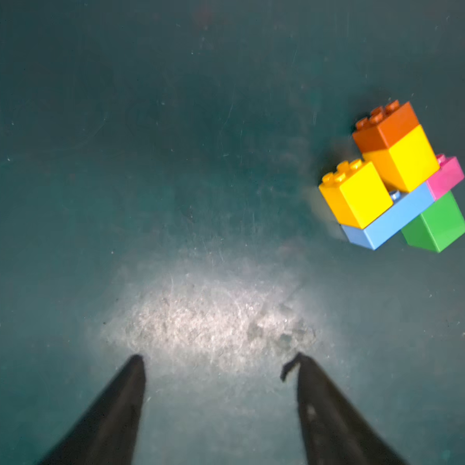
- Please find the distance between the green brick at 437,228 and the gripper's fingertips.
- 220 mm.
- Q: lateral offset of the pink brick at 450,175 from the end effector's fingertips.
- About 178 mm to the right, I think.
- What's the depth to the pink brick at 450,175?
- It's roughly 201 mm from the lens.
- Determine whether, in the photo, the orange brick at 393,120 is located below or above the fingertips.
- In the photo, the orange brick at 393,120 is above the fingertips.
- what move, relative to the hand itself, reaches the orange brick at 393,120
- The move is 129 mm to the right, 67 mm up and 145 mm forward.
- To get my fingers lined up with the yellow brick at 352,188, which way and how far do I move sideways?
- 100 mm to the right or so.
